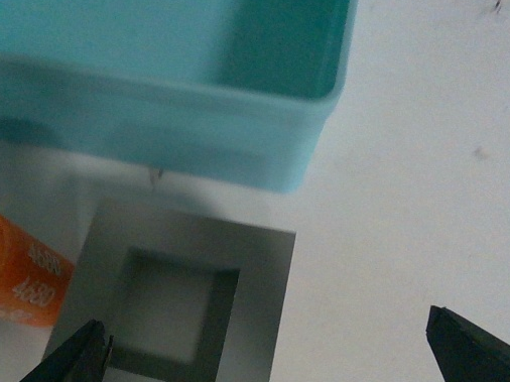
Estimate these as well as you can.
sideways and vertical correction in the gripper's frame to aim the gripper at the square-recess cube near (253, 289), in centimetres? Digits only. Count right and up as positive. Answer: 0.6, -2.7
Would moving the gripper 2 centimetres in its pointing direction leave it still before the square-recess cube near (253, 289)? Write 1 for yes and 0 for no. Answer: 1
